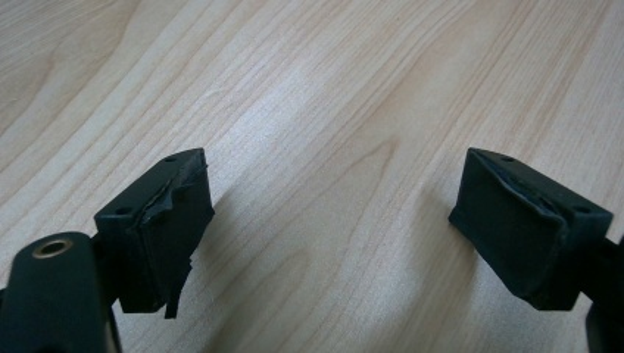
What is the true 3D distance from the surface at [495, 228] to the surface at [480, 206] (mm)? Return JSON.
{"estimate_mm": 7}
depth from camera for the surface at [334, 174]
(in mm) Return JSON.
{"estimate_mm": 107}
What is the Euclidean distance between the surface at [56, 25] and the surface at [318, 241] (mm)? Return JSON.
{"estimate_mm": 144}
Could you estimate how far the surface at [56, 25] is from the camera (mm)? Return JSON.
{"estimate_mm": 135}
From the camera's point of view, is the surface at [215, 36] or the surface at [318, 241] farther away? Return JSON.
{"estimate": "surface at [215, 36]"}
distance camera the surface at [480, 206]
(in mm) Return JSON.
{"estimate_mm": 83}
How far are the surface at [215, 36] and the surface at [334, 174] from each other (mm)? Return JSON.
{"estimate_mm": 79}
